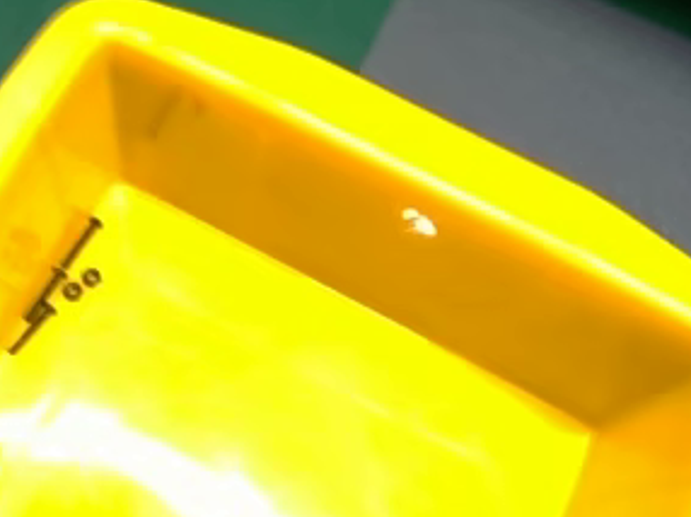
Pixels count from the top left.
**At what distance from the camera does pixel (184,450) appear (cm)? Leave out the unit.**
19.7

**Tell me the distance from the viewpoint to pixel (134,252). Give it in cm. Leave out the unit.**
21.2

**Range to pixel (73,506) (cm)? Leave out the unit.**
18.7

